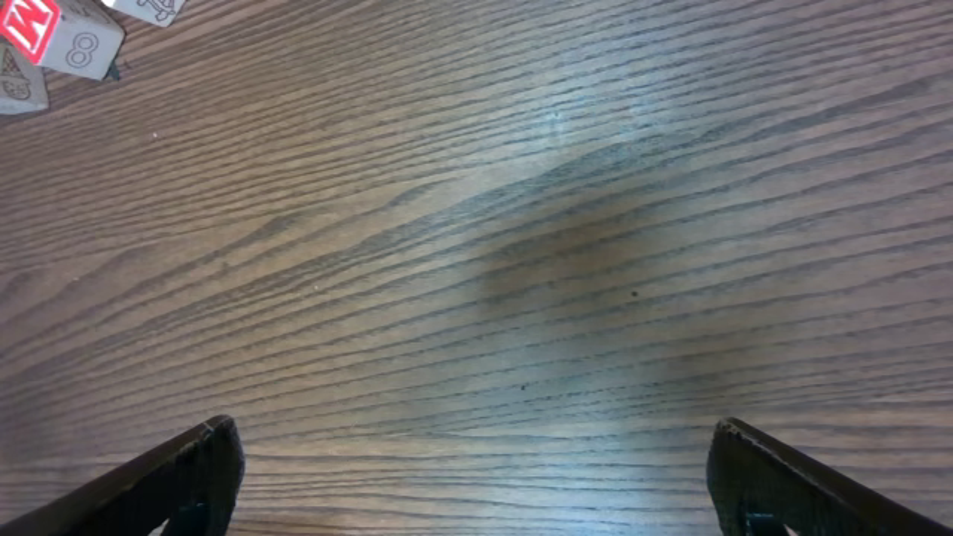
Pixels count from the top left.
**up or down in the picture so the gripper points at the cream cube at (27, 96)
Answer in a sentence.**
Seen from the hand camera, aiming at the cream cube at (27, 96) calls for a shift up.

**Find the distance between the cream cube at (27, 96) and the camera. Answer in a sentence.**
In camera coordinates, the cream cube at (27, 96) has a depth of 25.7 cm.

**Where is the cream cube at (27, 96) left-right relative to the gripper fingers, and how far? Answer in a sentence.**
Measured left/right from the fingertips, the cream cube at (27, 96) sits 24.0 cm left.

